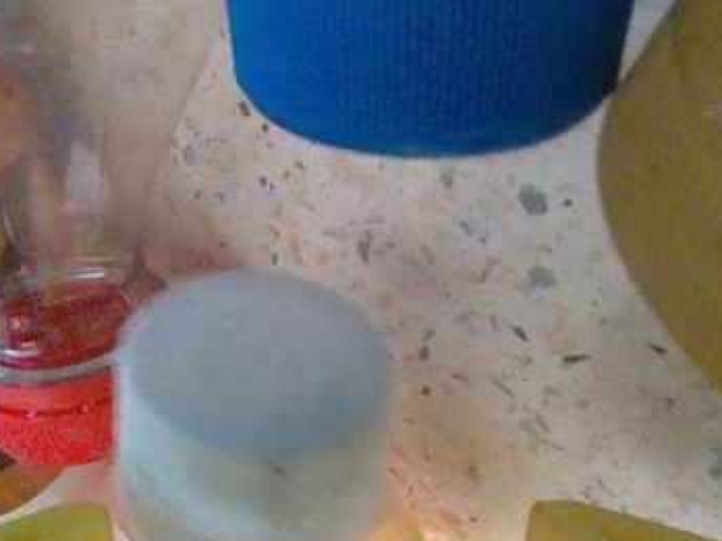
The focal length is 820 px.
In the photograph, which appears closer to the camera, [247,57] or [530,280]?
[247,57]

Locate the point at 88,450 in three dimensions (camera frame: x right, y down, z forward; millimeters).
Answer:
(-38, 25, 112)

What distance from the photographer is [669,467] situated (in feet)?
0.337

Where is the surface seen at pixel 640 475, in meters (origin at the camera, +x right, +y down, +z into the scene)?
(0.035, 0.026, 0.106)

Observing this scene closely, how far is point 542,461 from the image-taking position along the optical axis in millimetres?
115

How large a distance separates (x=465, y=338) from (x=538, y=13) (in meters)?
0.068

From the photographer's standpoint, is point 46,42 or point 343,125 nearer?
point 343,125

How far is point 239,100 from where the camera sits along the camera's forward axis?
120mm

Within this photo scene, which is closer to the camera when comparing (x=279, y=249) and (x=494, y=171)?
(x=494, y=171)

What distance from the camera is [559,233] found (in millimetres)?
97

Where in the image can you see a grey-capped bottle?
(252, 399)

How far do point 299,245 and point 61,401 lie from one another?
0.138 feet

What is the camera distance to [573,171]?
9.3cm

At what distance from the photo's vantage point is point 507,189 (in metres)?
0.099

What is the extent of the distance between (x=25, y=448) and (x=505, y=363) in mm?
67

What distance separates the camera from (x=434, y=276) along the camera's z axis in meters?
0.112

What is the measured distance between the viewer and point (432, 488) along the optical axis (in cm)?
13.2

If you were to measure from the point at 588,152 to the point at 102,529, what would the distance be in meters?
0.067
